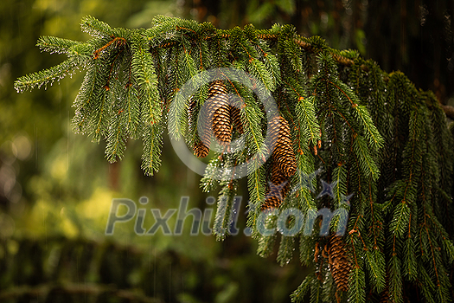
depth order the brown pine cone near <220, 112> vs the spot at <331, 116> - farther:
spot at <331, 116>
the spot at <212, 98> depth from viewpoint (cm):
78.3
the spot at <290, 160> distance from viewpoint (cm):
79.7
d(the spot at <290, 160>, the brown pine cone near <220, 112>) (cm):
15.2
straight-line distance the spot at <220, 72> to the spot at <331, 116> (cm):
26.8
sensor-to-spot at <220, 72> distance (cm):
82.8
